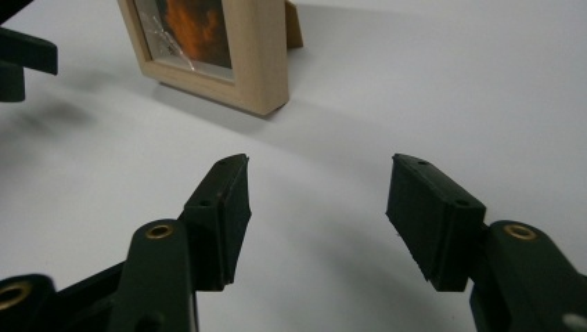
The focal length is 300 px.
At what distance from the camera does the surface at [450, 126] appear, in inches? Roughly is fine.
6
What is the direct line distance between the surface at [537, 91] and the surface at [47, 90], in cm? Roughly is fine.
37
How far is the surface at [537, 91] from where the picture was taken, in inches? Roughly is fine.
6
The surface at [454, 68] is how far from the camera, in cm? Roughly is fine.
16
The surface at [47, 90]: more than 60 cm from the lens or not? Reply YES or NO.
NO
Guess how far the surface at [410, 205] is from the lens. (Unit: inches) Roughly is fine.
3
